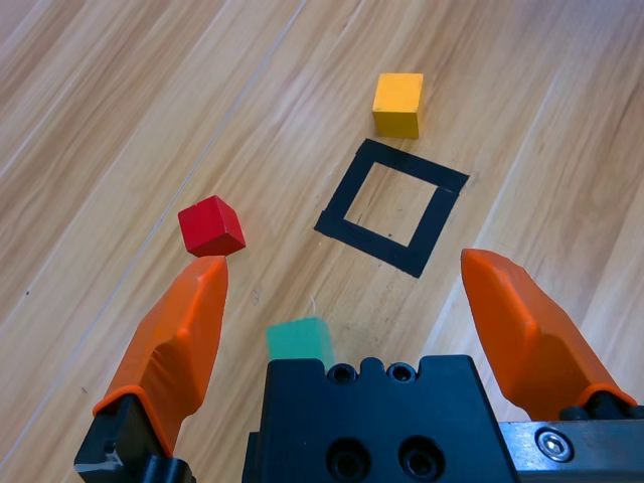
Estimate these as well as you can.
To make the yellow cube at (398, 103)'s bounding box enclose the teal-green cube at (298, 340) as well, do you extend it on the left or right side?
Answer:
Left
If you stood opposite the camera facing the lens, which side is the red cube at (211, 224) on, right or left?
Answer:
Right
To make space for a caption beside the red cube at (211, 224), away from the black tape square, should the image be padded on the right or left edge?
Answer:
Left
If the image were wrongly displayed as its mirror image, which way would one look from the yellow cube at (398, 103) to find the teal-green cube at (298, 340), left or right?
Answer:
Right
